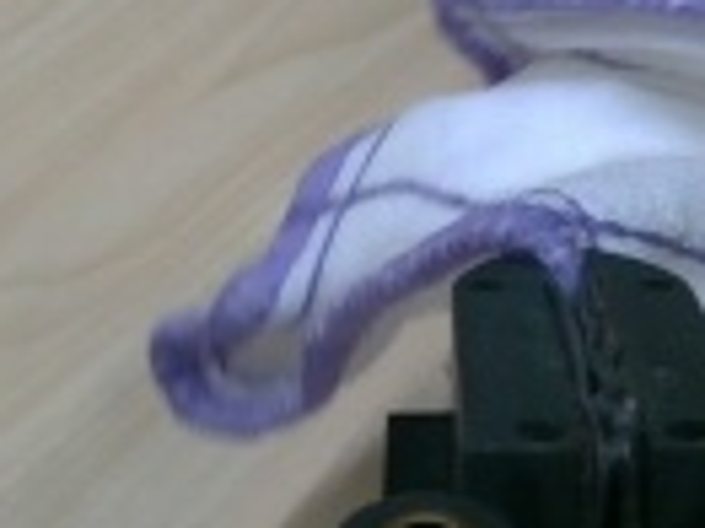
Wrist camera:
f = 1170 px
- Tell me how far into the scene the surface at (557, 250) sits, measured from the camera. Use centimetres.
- 12.4cm
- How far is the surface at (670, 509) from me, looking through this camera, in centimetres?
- 7.6cm
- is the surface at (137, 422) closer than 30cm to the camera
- yes
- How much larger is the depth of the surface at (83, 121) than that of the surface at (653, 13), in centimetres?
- 10.4cm
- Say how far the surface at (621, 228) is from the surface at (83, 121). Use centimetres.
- 15.7cm
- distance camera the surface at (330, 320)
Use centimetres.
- 16.0cm
